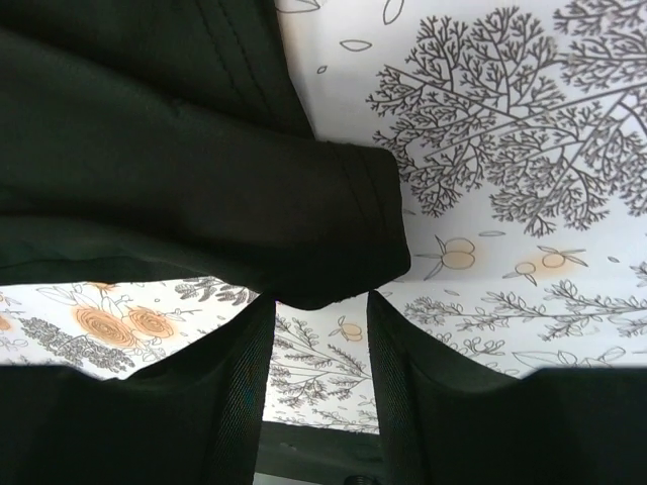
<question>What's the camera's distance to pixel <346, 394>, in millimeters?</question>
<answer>232 millimeters</answer>
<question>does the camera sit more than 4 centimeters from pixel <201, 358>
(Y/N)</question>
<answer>Y</answer>
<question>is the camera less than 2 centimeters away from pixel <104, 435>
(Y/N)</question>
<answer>N</answer>
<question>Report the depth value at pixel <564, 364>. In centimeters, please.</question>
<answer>16.6 centimeters</answer>
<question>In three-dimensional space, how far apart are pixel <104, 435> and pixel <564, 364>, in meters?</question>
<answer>0.179 meters</answer>
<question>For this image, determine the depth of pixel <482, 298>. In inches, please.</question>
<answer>6.0 inches</answer>
